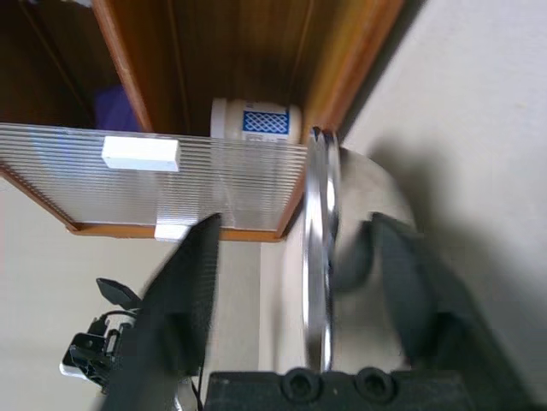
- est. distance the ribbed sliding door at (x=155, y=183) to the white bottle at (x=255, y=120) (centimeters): 13.5
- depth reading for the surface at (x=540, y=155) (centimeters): 10.9
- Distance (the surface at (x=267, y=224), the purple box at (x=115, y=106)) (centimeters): 25.1
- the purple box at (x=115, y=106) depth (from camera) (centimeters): 41.6
